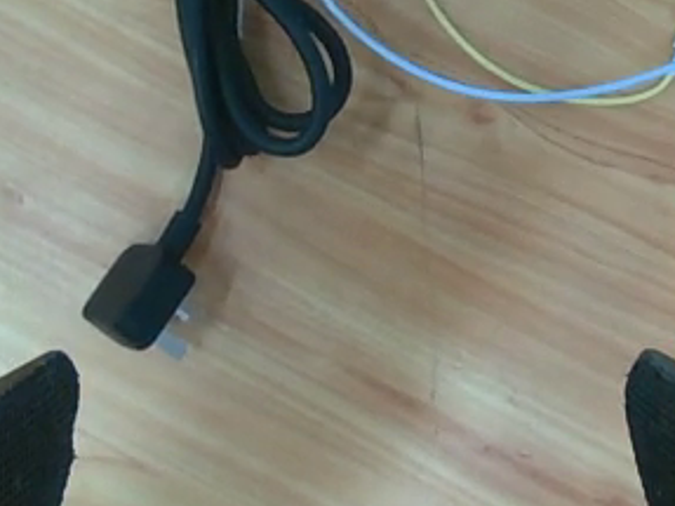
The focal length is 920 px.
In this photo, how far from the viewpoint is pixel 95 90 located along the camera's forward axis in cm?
35.0

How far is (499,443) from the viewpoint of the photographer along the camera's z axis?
0.350 meters

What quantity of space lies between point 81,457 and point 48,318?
5.6 cm

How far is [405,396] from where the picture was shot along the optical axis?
0.351 metres

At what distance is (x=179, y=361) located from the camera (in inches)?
13.97

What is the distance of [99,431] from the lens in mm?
359

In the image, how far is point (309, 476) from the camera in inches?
13.98

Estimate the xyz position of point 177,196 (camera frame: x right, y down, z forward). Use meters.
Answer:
(-0.061, -0.022, 0.351)

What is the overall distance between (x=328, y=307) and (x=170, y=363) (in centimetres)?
6.5

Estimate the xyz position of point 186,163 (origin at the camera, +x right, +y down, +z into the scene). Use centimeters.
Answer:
(-5.7, -3.4, 35.0)

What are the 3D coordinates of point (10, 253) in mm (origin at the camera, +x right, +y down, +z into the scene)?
(-127, 0, 356)

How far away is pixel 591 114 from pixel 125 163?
0.178m

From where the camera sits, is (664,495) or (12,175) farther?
(12,175)

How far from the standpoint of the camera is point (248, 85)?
1.063 feet

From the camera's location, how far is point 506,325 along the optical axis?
1.138 feet

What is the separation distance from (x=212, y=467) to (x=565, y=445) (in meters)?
0.137

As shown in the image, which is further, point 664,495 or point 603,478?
point 603,478

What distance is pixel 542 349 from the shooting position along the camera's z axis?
0.346m

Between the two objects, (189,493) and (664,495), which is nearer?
(664,495)

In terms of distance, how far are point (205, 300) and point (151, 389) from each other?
1.62 inches

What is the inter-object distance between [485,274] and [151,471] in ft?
0.495
